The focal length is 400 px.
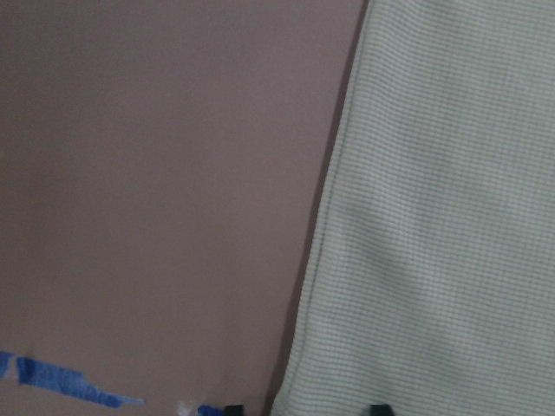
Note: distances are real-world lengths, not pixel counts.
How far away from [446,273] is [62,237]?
146 millimetres

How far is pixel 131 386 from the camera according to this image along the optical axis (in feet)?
0.502

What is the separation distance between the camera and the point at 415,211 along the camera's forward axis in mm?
150

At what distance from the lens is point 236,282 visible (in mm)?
153

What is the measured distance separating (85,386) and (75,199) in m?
0.072

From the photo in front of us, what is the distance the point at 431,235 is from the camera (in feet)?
0.490

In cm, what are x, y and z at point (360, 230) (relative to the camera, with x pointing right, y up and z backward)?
(3.0, -0.8, -14.8)

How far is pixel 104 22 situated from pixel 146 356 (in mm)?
129

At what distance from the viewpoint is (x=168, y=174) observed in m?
0.154

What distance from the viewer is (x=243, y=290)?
0.153 meters

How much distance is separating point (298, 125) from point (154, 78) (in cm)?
5.8

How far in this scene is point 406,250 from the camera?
0.147 meters

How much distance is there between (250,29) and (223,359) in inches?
4.95

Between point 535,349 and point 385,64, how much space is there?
118mm

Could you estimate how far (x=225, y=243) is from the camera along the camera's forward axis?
15.3 centimetres

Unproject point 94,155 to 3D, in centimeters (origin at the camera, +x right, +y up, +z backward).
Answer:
(-7.1, 2.1, -15.5)

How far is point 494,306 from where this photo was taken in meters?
0.147

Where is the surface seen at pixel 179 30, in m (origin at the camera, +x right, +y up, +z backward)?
(-0.038, 0.069, -0.155)
